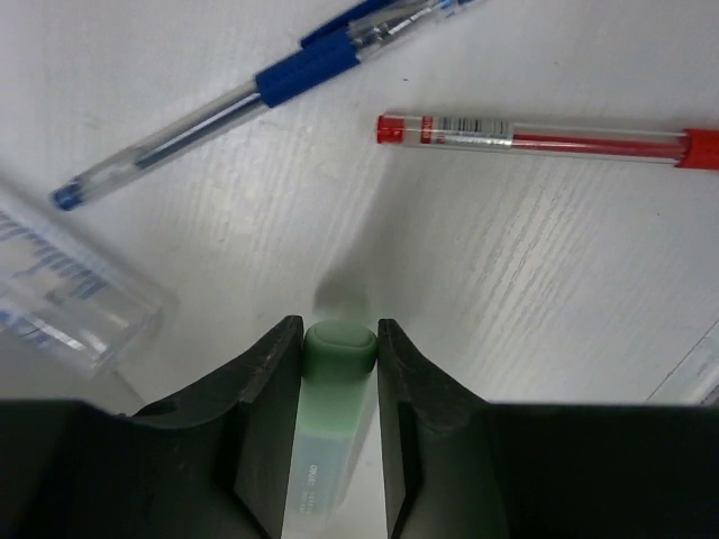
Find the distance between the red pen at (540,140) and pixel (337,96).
58 mm
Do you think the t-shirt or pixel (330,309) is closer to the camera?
No t-shirt visible
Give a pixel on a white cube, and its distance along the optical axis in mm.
White cube not visible
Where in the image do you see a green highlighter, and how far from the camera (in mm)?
(337,371), 133 mm
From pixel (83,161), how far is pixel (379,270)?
104 mm
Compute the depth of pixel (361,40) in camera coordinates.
113 mm
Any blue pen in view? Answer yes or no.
Yes
